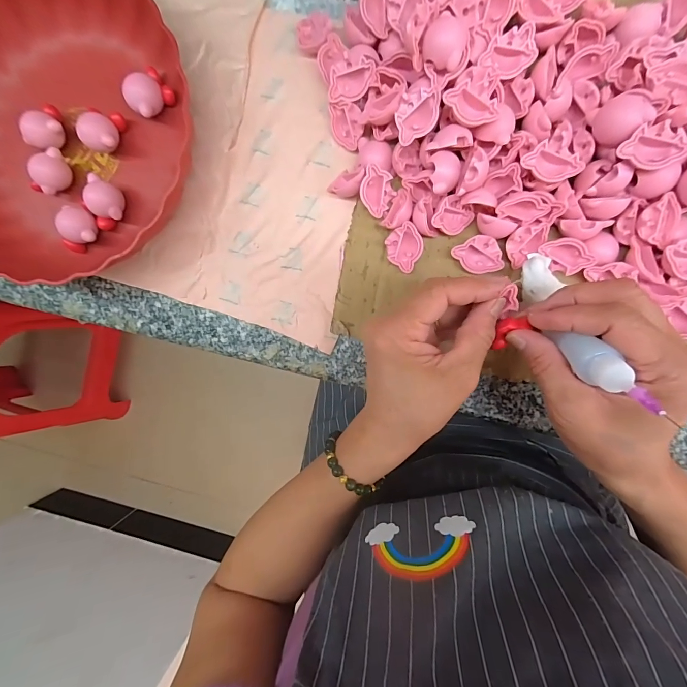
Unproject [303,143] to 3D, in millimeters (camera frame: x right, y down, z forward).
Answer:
(-33, -167, 297)

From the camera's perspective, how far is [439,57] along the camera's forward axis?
23.4cm

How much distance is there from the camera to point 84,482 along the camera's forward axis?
3.957 feet

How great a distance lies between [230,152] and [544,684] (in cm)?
38.9

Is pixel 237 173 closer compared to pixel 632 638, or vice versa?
pixel 632 638

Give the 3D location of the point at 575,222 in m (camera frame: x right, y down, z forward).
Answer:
(0.166, -0.086, 0.253)

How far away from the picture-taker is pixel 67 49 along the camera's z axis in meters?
0.316

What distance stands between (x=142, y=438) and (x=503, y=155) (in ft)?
4.365

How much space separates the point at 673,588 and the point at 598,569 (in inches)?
1.53

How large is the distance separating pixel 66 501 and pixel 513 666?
1.445 metres

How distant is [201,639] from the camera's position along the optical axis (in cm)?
24.9

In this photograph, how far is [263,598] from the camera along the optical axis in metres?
0.259

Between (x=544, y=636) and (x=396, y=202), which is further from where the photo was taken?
(x=396, y=202)

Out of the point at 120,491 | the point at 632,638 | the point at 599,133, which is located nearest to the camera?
the point at 632,638

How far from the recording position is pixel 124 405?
1162 millimetres

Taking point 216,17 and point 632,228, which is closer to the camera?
point 632,228

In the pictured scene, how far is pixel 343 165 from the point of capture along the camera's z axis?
0.961 ft

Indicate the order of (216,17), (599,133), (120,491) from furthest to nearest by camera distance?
(120,491) → (216,17) → (599,133)

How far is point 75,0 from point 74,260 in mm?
210

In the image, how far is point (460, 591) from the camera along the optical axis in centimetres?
18.7

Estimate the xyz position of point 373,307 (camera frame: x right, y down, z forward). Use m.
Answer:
(0.025, -0.030, 0.296)

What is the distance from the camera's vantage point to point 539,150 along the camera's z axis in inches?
9.52

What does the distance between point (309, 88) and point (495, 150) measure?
0.161 metres
